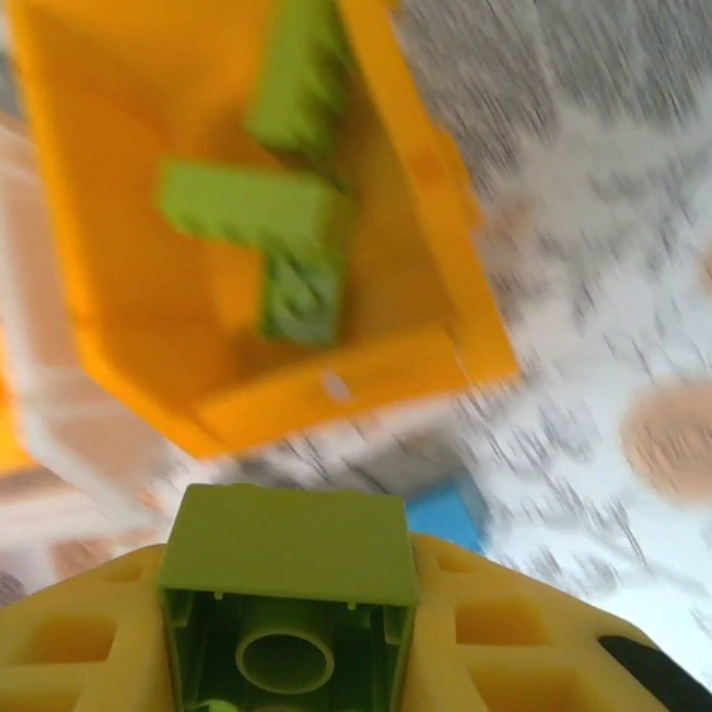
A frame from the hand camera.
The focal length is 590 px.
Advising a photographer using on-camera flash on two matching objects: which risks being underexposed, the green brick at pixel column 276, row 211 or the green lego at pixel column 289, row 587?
The green brick.

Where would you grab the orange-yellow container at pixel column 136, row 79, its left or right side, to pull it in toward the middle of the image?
Right.

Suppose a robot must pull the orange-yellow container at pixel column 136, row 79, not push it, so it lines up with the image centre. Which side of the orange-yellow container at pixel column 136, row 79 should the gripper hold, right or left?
Right.

